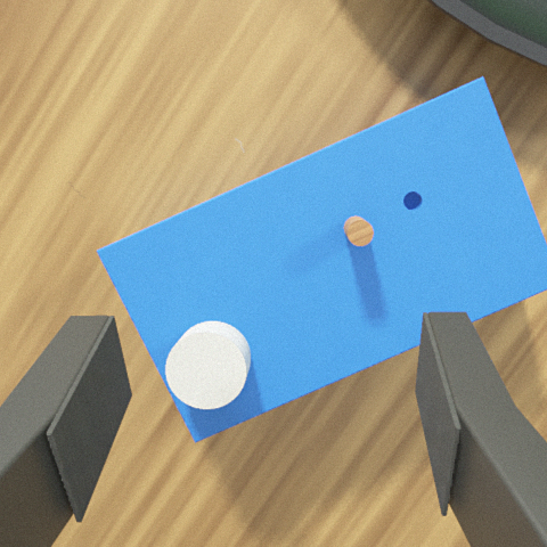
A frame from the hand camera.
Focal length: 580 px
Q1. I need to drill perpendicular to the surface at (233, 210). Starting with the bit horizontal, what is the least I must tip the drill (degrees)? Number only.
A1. 90

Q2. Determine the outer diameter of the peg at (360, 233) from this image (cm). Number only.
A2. 0.7

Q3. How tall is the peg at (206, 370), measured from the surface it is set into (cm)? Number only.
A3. 1.2

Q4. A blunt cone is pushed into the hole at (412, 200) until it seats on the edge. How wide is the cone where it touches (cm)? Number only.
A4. 0.5

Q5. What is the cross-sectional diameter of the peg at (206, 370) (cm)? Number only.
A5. 2.2

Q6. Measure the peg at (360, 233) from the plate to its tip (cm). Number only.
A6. 1.7

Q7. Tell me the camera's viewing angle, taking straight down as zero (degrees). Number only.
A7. 10

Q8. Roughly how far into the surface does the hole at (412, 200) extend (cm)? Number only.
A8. 0.4

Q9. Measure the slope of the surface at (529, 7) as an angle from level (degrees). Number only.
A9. 20

